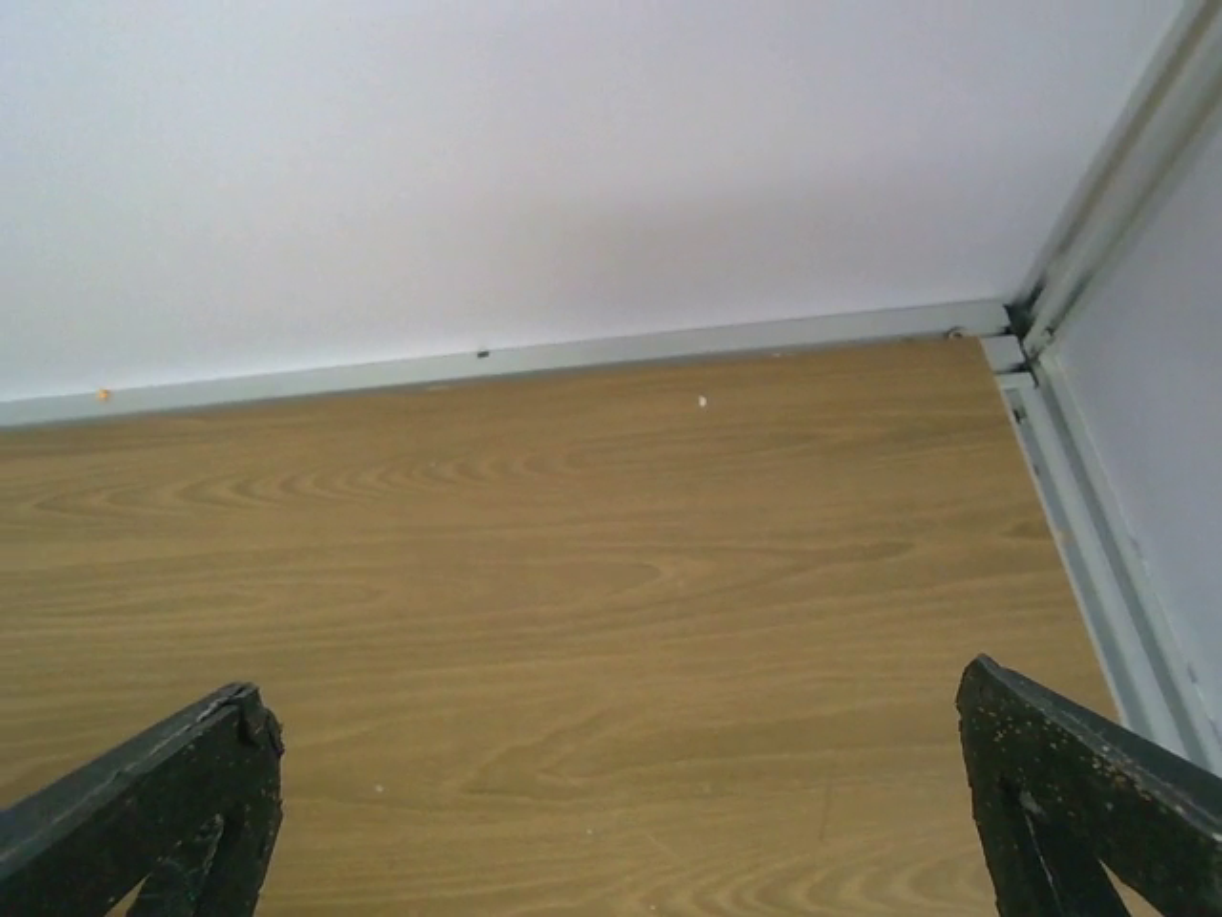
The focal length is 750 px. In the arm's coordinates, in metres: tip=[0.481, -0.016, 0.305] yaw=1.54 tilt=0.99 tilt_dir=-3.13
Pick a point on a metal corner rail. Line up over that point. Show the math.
Metal corner rail: pixel (1070, 478)
Going straight down, the gripper lands at: (667, 847)
Error right in the picture ≈ 0.241 m
Error up in the picture ≈ 0.187 m
Picture right, in the arm's axes = (cos(yaw), sin(yaw)) = (cos(1.54), sin(1.54)) = (0.031, 1.000)
Picture up, in the arm's axes = (-sin(yaw), cos(yaw)) = (-1.000, 0.031)
Move = error right × picture right + error up × picture up = 0.241 × (0.031, 1.000) + 0.187 × (-1.000, 0.031) = (-0.180, 0.247) m
Goal = tip + move = (0.481, -0.016) + (-0.180, 0.247) = (0.301, 0.231) m
Distance to move = √((-0.180)² + 0.247²) = 0.306 m
Lined up before moving (within 0.02 m)? 0.306 ≥ 0.02, so no
